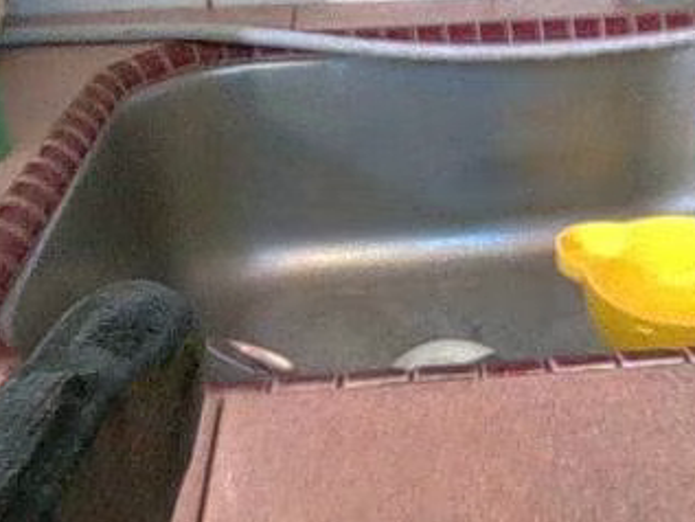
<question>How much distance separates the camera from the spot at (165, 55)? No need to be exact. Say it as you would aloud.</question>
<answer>Five hundred twelve millimetres</answer>
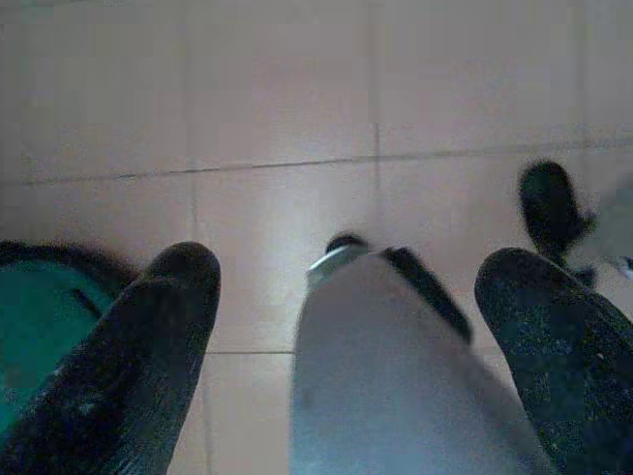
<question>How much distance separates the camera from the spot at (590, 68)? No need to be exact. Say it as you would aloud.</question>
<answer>Five hundred fifty-six millimetres</answer>
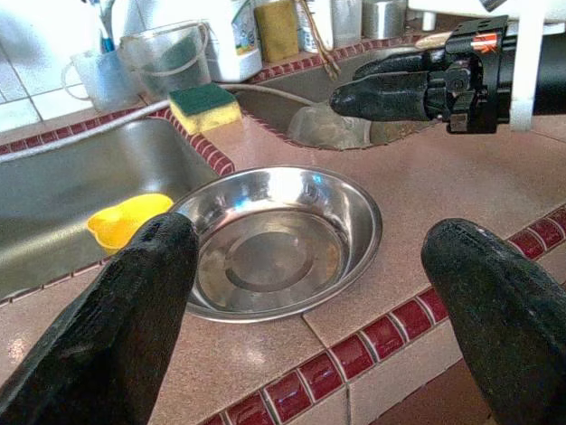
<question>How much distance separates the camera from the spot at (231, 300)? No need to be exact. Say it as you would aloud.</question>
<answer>Two hundred eighteen millimetres</answer>
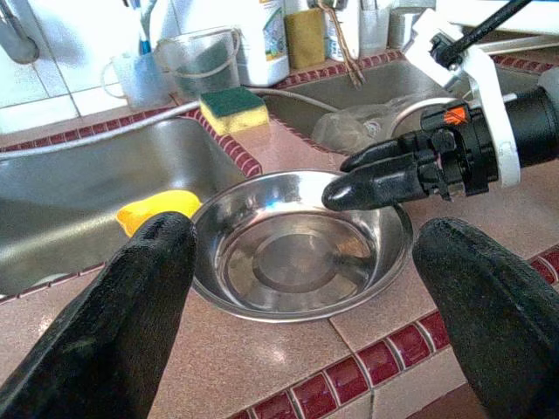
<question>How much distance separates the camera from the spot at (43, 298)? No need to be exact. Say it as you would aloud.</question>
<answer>Two hundred thirty-five millimetres</answer>
